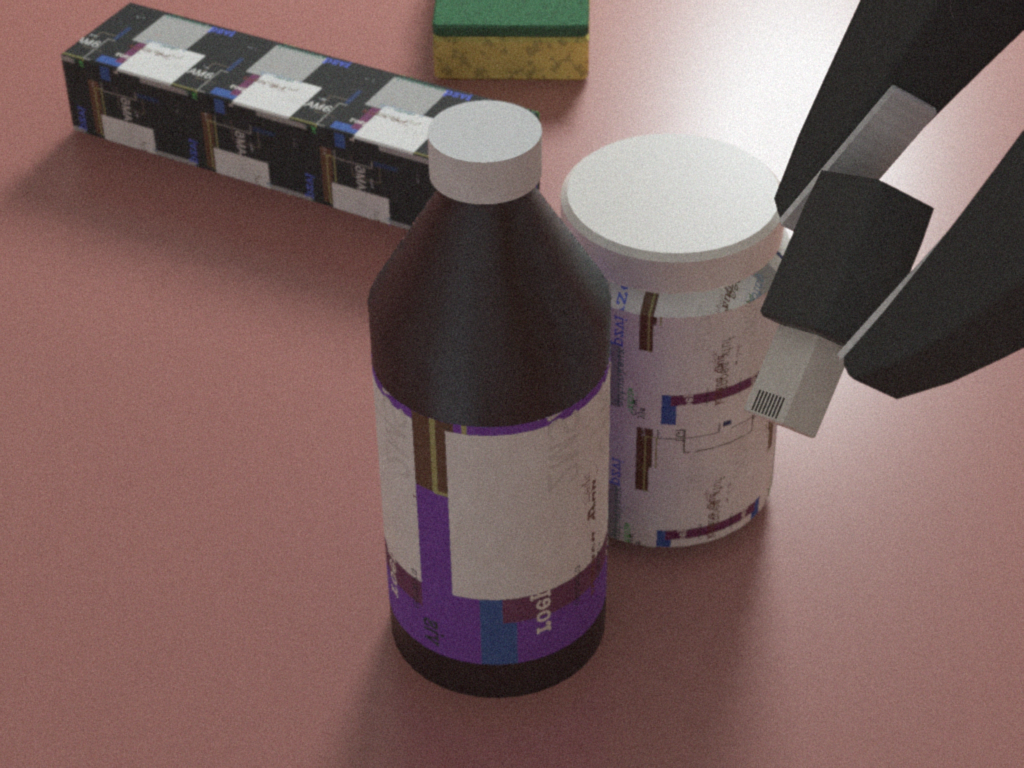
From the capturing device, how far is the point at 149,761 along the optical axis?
627 mm

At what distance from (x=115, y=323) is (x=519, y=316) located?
0.275 m

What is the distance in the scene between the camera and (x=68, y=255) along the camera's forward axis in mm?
827

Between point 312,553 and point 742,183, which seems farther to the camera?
point 312,553

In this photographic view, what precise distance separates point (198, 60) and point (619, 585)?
12.43 inches

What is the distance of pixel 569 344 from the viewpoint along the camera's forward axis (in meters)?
0.570

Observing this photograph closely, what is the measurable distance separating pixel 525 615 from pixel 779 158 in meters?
0.315

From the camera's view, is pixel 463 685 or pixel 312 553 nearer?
pixel 463 685

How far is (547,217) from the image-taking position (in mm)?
569

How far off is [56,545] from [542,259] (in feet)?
0.740

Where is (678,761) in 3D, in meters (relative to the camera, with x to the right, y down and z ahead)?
(0.049, 0.111, 0.624)

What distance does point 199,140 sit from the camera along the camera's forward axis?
0.863 meters

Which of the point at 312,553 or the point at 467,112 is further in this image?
the point at 312,553

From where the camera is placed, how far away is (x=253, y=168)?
858 mm

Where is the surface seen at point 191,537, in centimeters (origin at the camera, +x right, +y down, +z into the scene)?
(-10.6, 5.1, 70.2)

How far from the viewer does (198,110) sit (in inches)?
33.60

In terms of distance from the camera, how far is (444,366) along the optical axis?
1.857 ft
